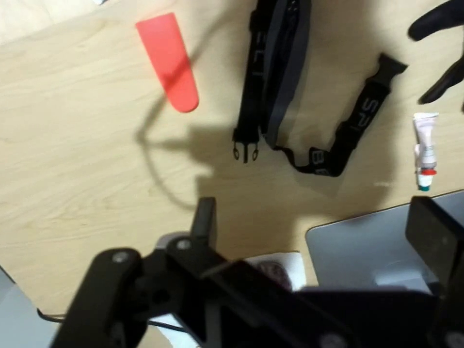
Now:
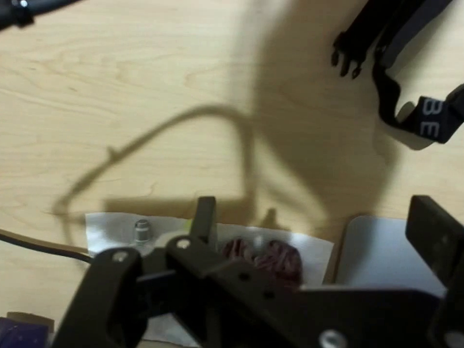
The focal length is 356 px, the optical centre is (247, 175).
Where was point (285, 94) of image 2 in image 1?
[219, 176]
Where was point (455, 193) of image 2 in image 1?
[374, 190]
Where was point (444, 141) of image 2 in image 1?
[340, 172]
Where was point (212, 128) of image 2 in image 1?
[181, 213]
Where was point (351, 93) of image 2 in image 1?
[264, 158]
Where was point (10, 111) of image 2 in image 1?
[55, 250]
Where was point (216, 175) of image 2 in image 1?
hidden
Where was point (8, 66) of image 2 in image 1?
[40, 226]
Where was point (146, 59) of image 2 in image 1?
[118, 191]
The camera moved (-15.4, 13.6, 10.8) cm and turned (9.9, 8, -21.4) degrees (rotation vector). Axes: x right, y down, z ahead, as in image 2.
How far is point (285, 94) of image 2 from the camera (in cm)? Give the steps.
Same point in image 1: (219, 176)
Lens distortion: small
Corrected for the turn = (219, 176) rotated by (-9.9, -8, 21.4) degrees = (158, 217)
Parallax in x = 158 - 285 = -127 px
Pixels from centre = 158 - 247 = -89 px
Depth = (focal length * move right - pixels from centre * move ahead) / parallax = (356 * (-15.4) - (-89) * 10.8) / (-127) = (-5482.4 - (-961.2)) / (-127) = -4521.2 / (-127) = 35.6 cm
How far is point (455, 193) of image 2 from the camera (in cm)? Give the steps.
Same point in image 1: (374, 190)
Lens distortion: small
Corrected for the turn = (374, 190) rotated by (-9.9, -8, 21.4) degrees = (299, 286)
Parallax in x = 299 - 455 = -156 px
Pixels from centre = 299 - 247 = 52 px
Depth = (focal length * move right - pixels from centre * move ahead) / parallax = (356 * (-15.4) - 52 * 10.8) / (-156) = (-5482.4 - 561.6) / (-156) = -6044 / (-156) = 38.7 cm
